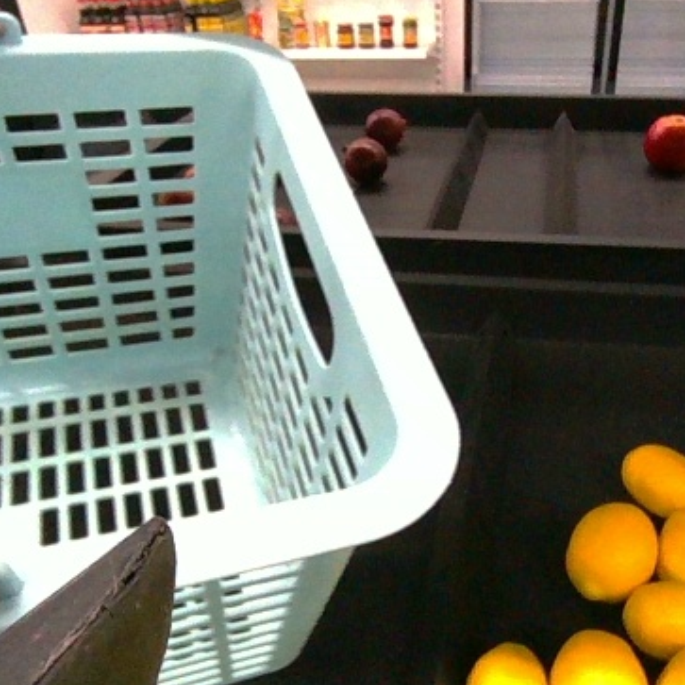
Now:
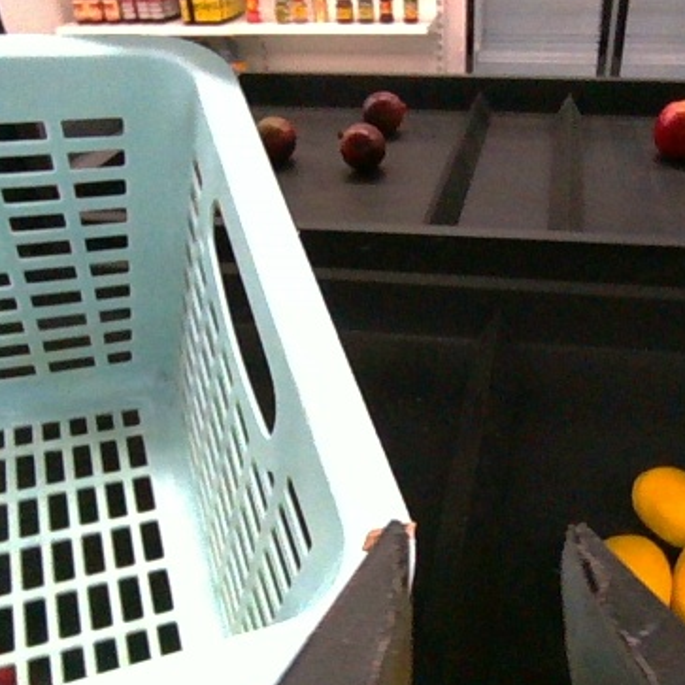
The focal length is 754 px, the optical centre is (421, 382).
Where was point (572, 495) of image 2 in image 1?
[566, 472]
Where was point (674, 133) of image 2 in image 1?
[664, 146]
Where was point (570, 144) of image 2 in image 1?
[565, 158]
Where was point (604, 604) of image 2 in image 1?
on the gripper
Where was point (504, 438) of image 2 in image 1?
[502, 422]
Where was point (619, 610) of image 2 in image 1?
on the gripper
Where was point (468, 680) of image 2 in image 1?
[469, 632]
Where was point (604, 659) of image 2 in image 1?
on the gripper
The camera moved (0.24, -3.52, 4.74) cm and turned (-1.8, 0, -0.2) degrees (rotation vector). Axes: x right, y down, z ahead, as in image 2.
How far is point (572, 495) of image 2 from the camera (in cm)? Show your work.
In image 1: (566, 472)
Lens distortion: small
Corrected for the turn = (566, 472) rotated by (1.8, 0, 0.2) degrees = (565, 449)
Parallax in y = 449 - 495 = -46 px
Pixels from centre = 449 - 382 = 67 px
Depth = (focal length * move down - pixels from centre * move ahead) / parallax = (754 * (-3.52) - 67 * 4.74) / (-46) = (-2654.08 - 317.58) / (-46) = -2971.66 / (-46) = 64.6 cm
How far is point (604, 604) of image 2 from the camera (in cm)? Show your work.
In image 1: it moves with the camera, so can't triangulate
Depth by eye ≈ 8.1 cm
